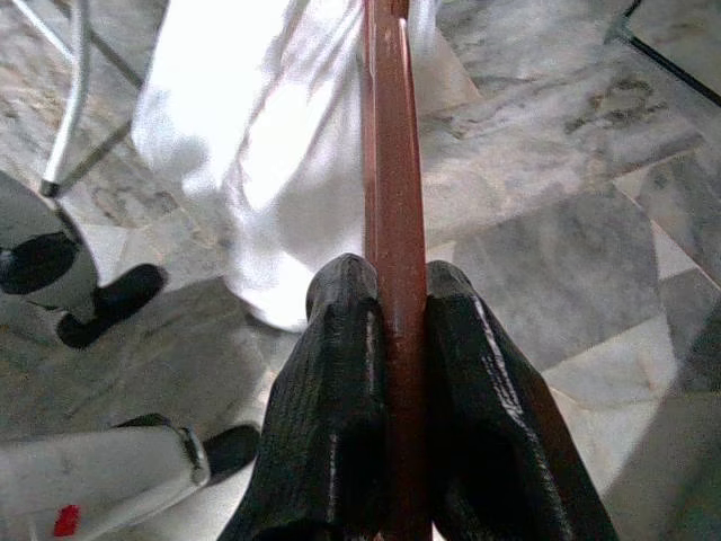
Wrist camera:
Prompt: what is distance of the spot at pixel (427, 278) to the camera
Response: 8.9 cm

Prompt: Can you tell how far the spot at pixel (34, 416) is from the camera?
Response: 72.0 cm

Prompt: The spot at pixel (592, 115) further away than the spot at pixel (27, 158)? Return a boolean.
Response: true

